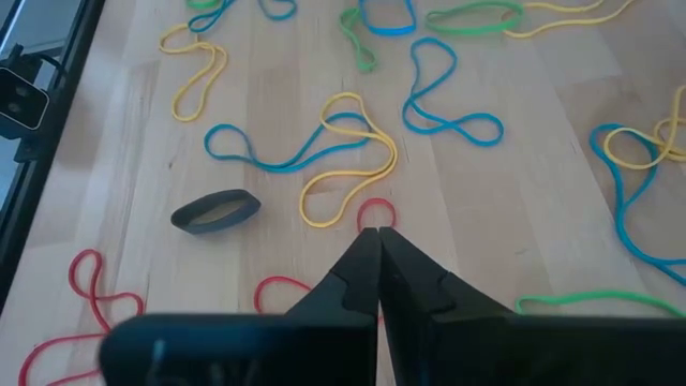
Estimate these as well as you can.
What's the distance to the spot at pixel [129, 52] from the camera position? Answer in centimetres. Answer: 35.7 cm
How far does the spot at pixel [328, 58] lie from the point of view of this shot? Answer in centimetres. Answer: 30.1 cm
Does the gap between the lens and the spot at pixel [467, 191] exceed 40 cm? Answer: No
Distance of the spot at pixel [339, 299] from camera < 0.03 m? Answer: No
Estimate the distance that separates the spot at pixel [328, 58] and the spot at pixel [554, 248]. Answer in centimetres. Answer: 22.4 cm
